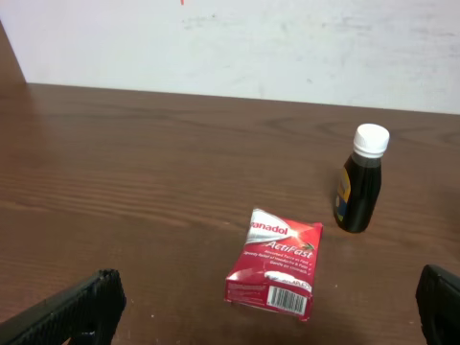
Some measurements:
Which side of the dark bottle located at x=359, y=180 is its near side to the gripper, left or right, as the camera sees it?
Left.
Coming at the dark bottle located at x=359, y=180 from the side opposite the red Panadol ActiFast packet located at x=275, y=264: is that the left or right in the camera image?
Right.
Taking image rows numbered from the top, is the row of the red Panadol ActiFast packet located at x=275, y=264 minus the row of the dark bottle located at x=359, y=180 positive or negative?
Positive.
